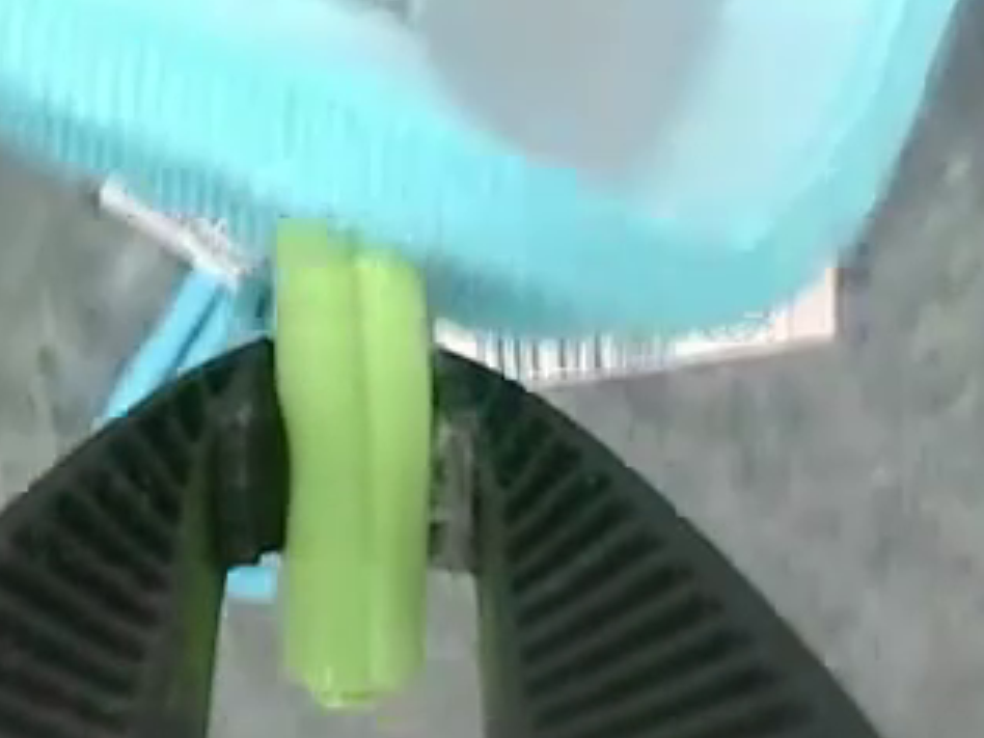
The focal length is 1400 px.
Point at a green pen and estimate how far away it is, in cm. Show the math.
Location: (350, 577)
Edges: (354, 238), (354, 705)
Apparent span = 705 − 238 = 467 px
Actual span ≈ 4.2 cm
Distance from the camera = focal length × actual span ÷ apparent span = 1400 × 4.2 ÷ 467 = 12.6 cm
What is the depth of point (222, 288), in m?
0.218
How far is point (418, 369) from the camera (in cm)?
12.3
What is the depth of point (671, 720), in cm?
8.9
